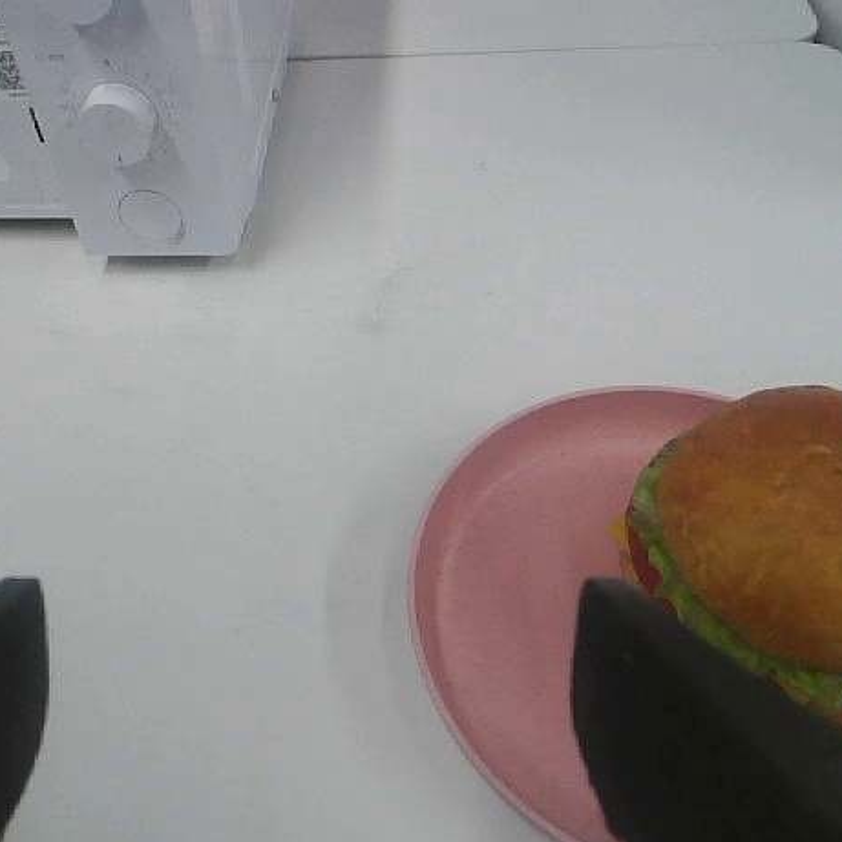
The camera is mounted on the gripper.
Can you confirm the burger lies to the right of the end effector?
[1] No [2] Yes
[2]
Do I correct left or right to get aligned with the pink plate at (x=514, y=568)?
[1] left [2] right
[2]
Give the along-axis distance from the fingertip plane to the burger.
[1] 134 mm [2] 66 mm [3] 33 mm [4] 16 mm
[1]
